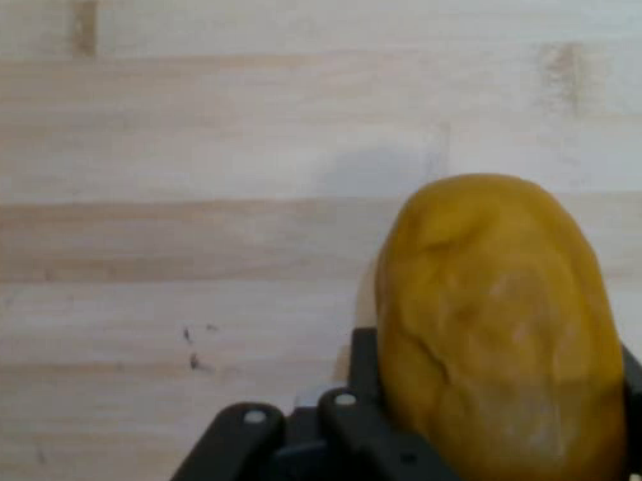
**Question:** quick q: the potato near (497, 333) under 190 mm from the cam?
(A) Yes (B) No
**Answer:** A

**Question:** Camera-to-point at (467, 46) range?
(A) 238 mm (B) 380 mm
**Answer:** A

**Question:** Give me the depth of the point at (437, 467).
(A) 107 mm (B) 66 mm (C) 41 mm
**Answer:** A

**Question:** The point at (476, 343) closer than the point at (511, 159)?
(A) Yes (B) No
**Answer:** A

